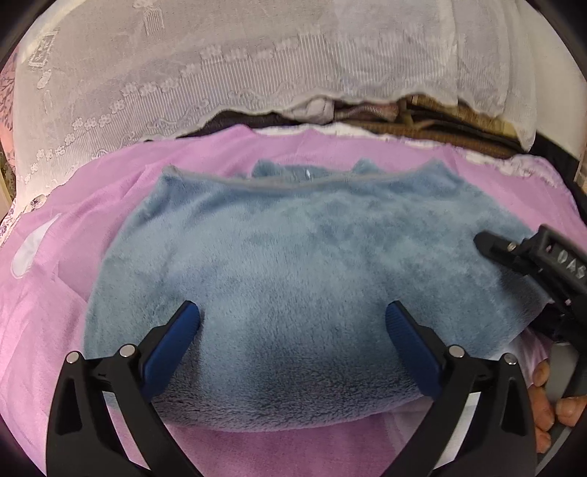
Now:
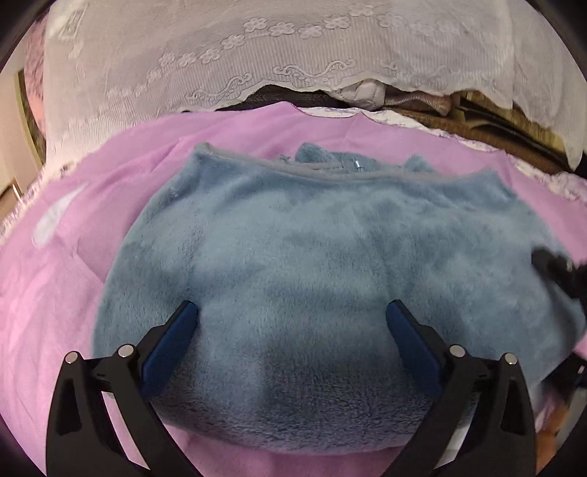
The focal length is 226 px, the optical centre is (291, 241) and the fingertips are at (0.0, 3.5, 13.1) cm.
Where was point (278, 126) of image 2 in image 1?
[235, 148]
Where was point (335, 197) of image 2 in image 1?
[289, 203]
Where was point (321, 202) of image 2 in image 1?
[277, 209]
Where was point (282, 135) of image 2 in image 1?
[239, 155]
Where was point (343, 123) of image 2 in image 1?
[295, 139]
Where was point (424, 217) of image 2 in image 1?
[371, 211]
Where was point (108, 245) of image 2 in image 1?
[88, 267]
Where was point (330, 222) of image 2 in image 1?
[284, 223]
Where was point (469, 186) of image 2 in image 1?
[415, 180]
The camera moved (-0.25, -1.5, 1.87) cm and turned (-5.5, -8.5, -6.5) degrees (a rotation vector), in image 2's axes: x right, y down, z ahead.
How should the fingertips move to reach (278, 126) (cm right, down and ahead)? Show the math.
Match in image 1: (235, 148)
Lens distortion: small
With the camera's turn undone = (235, 148) rotated by (5.5, 8.5, 6.5) degrees = (280, 120)
Shift in y = 120 - 126 = -6 px, too small to triangulate
Depth by eye ≈ 29.2 cm
Right of the camera ≈ -1.8 cm
Down from the camera ≈ -16.3 cm
Offset = (right, down, depth) - fingertips = (-1.8, -16.3, 29.2) - (0.0, 3.5, 13.1) = (-1.8, -19.8, 16.1) cm
Would closing now pinch that exact spot? no
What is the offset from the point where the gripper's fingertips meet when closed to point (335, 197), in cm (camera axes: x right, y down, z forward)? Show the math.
Match in image 1: (289, 203)
Lens distortion: small
With the camera's turn undone = (289, 203) rotated by (5.5, 8.5, 6.5) degrees = (329, 182)
Shift in y = 182 - 197 = -15 px
Pixels from centre = 182 - 241 = -59 px
Depth = (focal length * move down - pixels from centre * move ahead) / shift = (226 * (-1.5) - (-59) * 1.87) / (-15) = (-339 - (-110.33)) / (-15) = -228.67 / (-15) = 15.2 cm
Right of the camera = (x - centre x) * depth / focal length = (335 - 291) * 15.2 / 226 = 3.0 cm
Down from the camera = (y - centre y) * depth / focal length = (197 - 241) * 15.2 / 226 = -3.0 cm
Offset = (right, down, depth) - fingertips = (3.0, -3.0, 15.2) - (0.0, 3.5, 13.1) = (3.0, -6.5, 2.1) cm
Would closing now pinch that exact spot? no
